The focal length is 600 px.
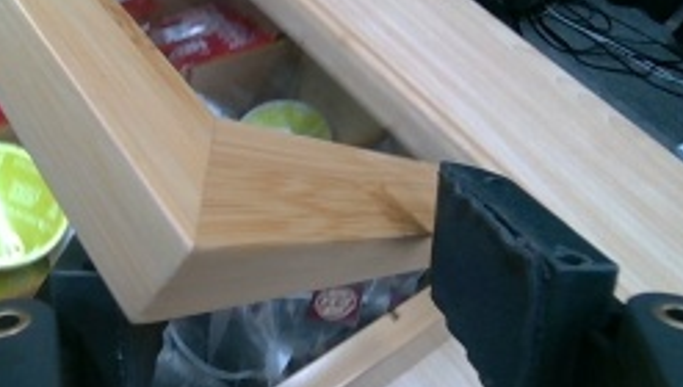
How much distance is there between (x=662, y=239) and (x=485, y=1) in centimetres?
144.9

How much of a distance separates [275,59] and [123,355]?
0.792 ft

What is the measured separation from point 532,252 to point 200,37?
0.261 metres

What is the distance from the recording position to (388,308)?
23.4cm

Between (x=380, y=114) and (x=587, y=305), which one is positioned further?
(x=380, y=114)

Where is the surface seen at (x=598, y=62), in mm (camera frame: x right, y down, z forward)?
(728, -380, 1834)

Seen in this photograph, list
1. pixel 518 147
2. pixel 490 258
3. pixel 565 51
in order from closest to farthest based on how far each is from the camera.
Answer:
pixel 490 258 < pixel 518 147 < pixel 565 51

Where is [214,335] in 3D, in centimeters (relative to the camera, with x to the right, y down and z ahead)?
(-4.4, 4.9, 20.7)

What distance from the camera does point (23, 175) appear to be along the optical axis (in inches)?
8.21

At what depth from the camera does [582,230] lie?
384mm

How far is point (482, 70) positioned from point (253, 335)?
31.9cm

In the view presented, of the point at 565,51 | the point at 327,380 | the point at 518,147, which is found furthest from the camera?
the point at 565,51

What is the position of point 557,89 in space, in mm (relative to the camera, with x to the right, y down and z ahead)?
(159, -79, 477)

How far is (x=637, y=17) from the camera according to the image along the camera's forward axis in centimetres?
206.6

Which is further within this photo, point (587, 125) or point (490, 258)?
point (587, 125)

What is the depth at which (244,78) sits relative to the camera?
11.41 inches

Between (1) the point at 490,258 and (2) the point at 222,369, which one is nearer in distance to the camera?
(1) the point at 490,258

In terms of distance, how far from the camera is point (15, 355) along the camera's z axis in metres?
0.058

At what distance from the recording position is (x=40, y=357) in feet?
0.193

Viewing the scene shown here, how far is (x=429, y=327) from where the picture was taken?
0.733 feet

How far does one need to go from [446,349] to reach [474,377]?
0.017 metres

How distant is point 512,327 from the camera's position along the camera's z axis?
0.260ft

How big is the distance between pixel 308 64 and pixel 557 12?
6.069ft
